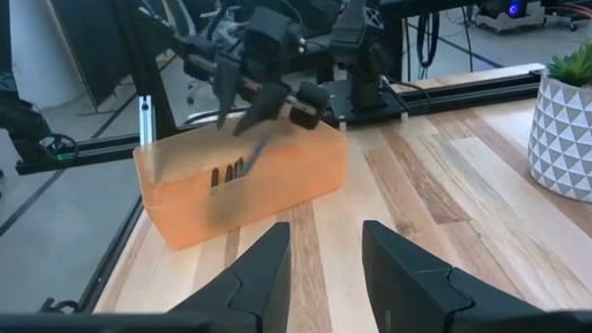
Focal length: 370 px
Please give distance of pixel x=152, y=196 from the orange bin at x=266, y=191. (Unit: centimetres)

It's about 14.9 centimetres.

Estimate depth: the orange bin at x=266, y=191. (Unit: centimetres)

Roughly 43.7 centimetres from the viewpoint.

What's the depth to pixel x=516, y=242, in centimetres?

The depth is 36.6 centimetres.

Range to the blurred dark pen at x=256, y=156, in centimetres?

Somewhere near 57.6 centimetres.

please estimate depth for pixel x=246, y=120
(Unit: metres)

Roughly 0.425 metres from the viewpoint.

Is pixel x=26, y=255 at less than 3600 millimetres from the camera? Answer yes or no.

yes

